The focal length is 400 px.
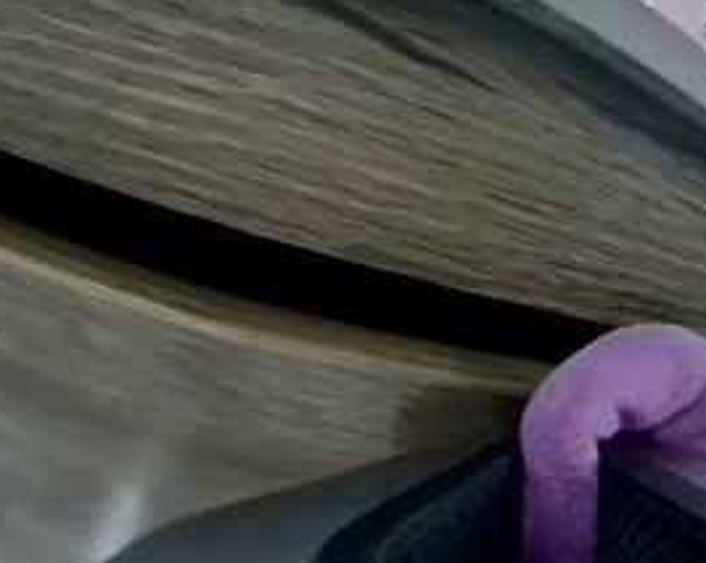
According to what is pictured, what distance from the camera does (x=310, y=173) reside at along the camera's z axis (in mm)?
71

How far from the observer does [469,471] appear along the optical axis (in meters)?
0.08

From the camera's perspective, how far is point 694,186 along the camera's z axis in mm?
65

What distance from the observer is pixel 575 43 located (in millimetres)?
56

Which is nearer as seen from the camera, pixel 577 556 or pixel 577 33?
pixel 577 33

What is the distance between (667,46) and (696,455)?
0.329 feet

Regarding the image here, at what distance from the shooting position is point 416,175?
0.234 ft

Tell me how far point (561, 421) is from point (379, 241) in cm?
5.8

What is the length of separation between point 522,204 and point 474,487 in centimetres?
6.1

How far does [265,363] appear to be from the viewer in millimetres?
93

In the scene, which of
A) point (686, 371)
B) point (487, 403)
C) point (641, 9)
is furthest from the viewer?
point (487, 403)

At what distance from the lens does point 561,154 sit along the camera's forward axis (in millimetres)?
67

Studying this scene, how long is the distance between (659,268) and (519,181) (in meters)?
0.04

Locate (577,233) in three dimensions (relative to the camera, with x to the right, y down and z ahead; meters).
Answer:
(0.046, -0.010, 0.074)

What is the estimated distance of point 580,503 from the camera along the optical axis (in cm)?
8.1

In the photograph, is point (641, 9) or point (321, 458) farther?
point (321, 458)

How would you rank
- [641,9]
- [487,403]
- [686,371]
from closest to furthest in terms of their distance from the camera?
[641,9] → [686,371] → [487,403]

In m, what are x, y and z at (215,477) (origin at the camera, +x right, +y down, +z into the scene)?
(-0.040, 0.053, 0.114)

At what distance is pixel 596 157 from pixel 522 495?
8.5cm

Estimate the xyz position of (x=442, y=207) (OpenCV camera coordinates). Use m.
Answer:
(0.016, -0.014, 0.073)

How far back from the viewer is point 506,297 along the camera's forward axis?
0.265 feet

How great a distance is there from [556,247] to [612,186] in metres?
0.02

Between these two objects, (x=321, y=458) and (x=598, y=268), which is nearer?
(x=598, y=268)
